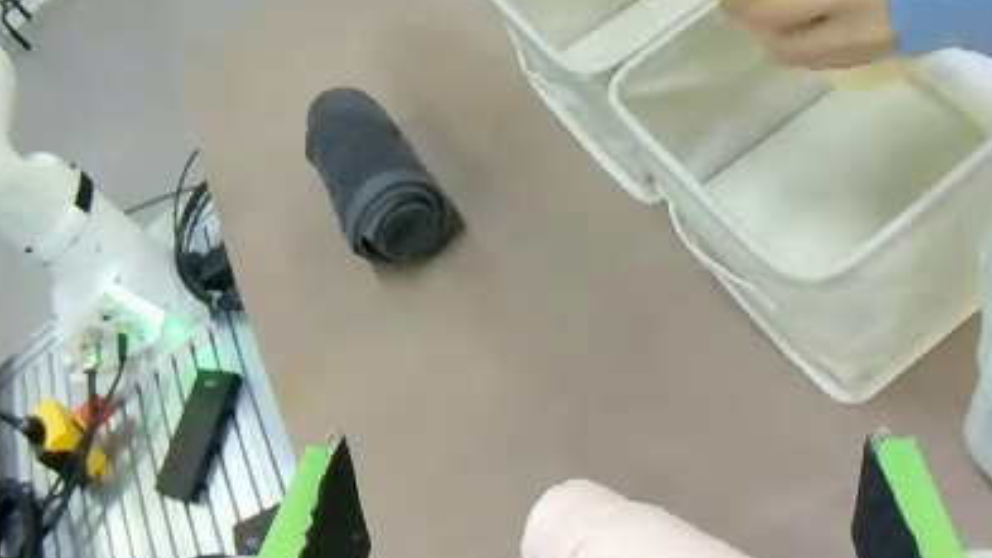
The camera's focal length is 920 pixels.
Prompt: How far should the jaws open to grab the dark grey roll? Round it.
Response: Maybe 8 cm.

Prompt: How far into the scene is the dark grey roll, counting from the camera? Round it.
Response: Roughly 69 cm.

